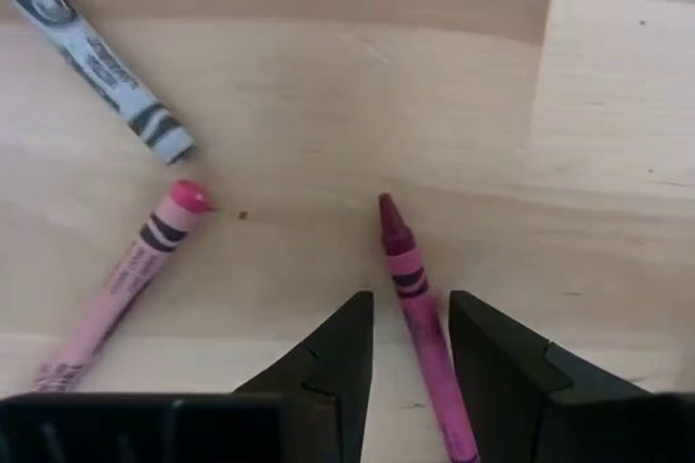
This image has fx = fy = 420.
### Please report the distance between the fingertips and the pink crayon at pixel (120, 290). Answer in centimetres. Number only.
7.3

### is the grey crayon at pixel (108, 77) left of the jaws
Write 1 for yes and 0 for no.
1

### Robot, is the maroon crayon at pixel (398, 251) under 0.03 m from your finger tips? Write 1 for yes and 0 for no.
1

